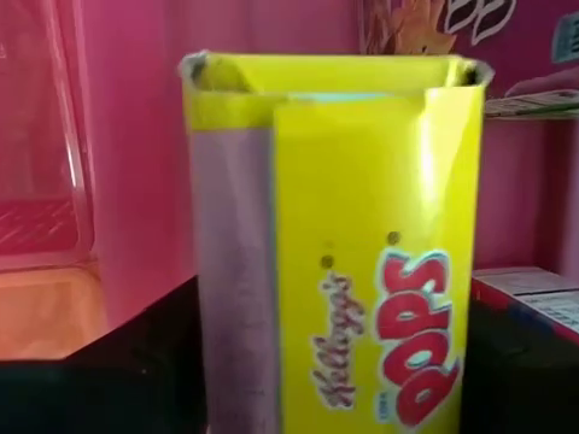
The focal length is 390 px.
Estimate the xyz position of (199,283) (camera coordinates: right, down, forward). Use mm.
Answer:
(-14, 10, 61)

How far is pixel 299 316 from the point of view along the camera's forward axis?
0.184 ft

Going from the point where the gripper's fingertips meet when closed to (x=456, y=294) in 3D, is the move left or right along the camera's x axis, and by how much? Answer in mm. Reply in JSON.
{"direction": "right", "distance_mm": 17}

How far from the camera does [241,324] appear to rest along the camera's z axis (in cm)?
5.8

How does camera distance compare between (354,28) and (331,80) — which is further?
(354,28)

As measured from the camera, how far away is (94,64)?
158mm

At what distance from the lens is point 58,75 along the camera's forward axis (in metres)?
0.158

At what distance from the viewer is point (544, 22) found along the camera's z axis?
6.8 centimetres

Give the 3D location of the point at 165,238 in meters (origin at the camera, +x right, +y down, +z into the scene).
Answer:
(-0.055, 0.009, 0.174)

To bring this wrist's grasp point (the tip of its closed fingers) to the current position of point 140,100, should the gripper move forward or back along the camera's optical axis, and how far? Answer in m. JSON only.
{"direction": "forward", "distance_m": 0.054}

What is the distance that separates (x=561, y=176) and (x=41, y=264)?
0.207 meters

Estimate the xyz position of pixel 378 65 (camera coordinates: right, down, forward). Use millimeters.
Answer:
(12, -21, 56)

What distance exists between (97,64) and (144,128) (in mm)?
31

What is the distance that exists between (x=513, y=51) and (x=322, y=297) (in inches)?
2.40

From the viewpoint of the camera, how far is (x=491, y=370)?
0.063m

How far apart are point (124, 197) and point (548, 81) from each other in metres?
0.152

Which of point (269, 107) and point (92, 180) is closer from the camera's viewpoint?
point (269, 107)

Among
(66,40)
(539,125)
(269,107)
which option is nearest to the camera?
(269,107)

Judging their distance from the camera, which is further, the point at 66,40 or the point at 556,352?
the point at 66,40

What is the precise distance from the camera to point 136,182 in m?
0.167

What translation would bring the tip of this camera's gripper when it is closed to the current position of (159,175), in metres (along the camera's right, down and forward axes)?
(-0.064, -0.036, 0.059)

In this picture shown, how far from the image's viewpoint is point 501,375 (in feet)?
0.200

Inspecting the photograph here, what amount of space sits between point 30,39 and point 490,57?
0.168 metres

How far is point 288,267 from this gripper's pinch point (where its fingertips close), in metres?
0.056

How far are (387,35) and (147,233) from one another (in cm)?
12.3

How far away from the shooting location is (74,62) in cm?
15.8

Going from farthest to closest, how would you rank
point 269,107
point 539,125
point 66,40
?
point 539,125
point 66,40
point 269,107
